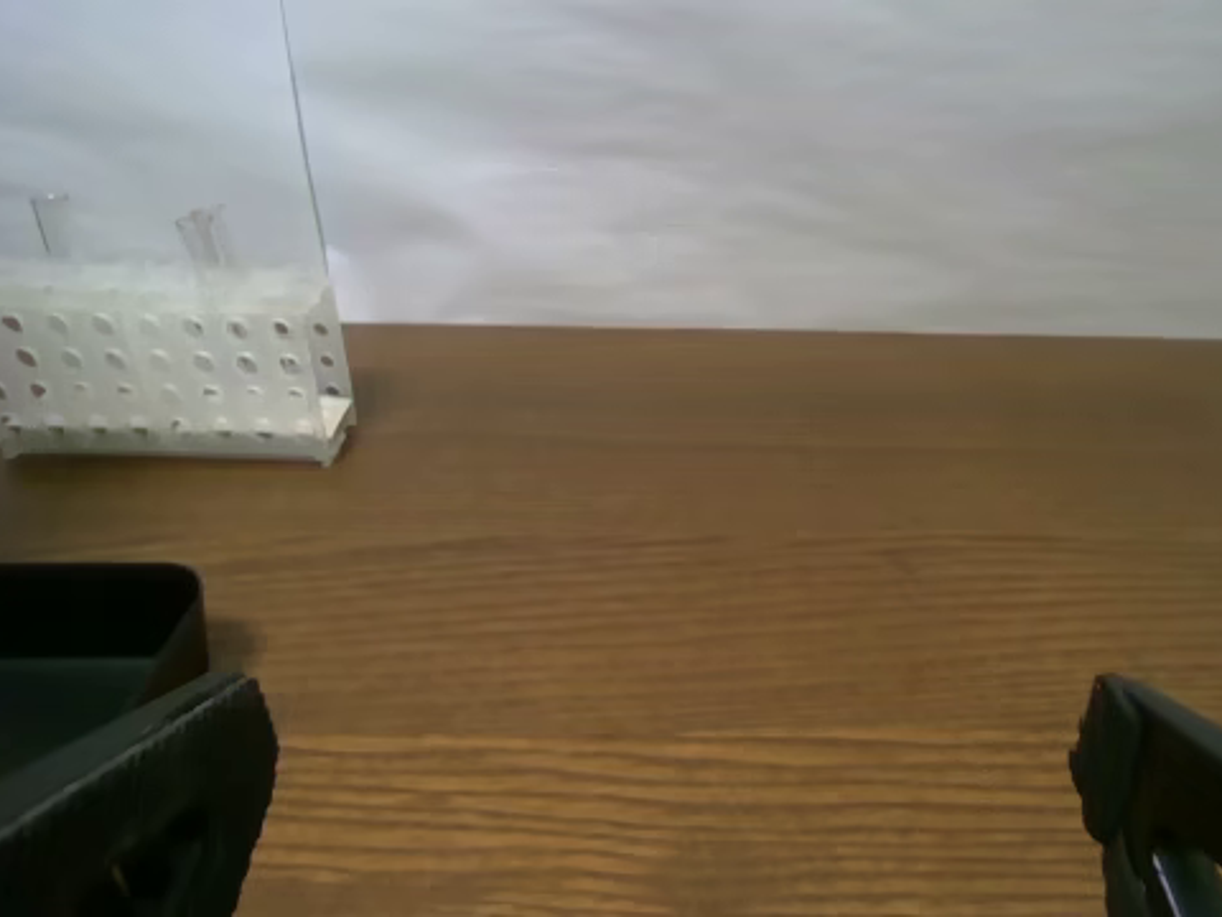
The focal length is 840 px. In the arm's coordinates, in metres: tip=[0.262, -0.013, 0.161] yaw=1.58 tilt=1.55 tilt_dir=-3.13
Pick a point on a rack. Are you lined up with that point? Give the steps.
Rack: pixel (156, 373)
Where the gripper would land if lowered vertically: below the image
Gap right in the image ≈ -0.271 m
Gap up in the image ≈ 0.321 m
Image right, in the arm's axes = (cos(yaw), sin(yaw)) = (cos(1.58), sin(1.58)) = (-0.009, 1.000)
Image up, in the arm's axes = (-sin(yaw), cos(yaw)) = (-1.000, -0.009)
Move = gap right × image right + gap up × image up = -0.271 × (-0.009, 1.000) + 0.321 × (-1.000, -0.009) = (-0.319, -0.274) m
Target = tip + move = (0.262, -0.013) + (-0.319, -0.274) = (-0.057, -0.287) m
Distance to move = √((-0.319)² + (-0.274)²) = 0.421 m
Lined up (within 0.02 m)? 0.421 ≥ 0.02, so no
